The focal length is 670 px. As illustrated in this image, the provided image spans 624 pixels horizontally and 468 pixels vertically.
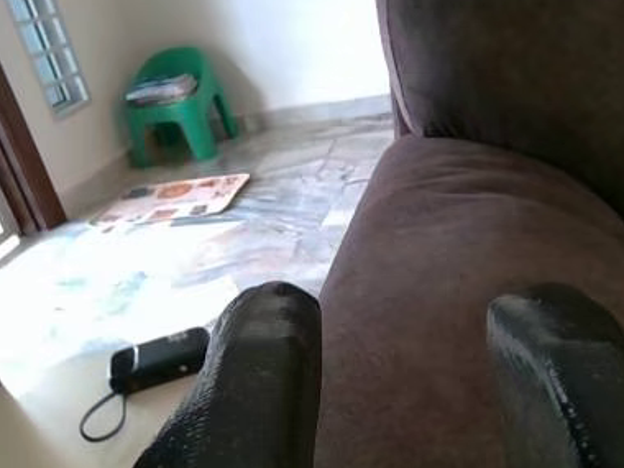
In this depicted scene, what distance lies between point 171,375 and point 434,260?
472 mm

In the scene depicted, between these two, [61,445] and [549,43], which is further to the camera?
[61,445]

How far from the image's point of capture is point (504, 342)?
3.47 inches

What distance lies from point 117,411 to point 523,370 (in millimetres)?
790

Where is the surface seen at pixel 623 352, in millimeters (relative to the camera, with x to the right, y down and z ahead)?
(35, 13, 71)

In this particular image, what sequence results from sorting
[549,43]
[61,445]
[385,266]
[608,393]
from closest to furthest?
1. [608,393]
2. [385,266]
3. [549,43]
4. [61,445]

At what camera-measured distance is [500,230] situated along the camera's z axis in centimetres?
50.8

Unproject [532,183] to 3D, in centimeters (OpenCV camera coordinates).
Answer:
(21.3, -4.9, 63.0)

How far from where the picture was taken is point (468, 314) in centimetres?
38.8

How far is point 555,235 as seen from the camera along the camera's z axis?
51.3cm

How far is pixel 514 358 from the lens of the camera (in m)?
0.08

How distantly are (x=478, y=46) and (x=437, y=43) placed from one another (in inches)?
1.81

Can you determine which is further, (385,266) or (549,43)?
(549,43)

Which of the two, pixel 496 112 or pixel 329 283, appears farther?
pixel 496 112

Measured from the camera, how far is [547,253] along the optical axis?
472 millimetres

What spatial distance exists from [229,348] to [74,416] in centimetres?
81.4

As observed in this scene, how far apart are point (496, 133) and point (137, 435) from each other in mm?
517

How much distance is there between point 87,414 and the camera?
80.6cm

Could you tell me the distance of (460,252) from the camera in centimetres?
47.3

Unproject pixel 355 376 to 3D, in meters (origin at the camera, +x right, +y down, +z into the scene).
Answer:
(0.024, 0.078, 0.356)

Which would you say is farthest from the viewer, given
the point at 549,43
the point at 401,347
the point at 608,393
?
the point at 549,43

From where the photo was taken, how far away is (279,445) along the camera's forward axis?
6.2 centimetres

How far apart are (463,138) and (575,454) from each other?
0.68 m
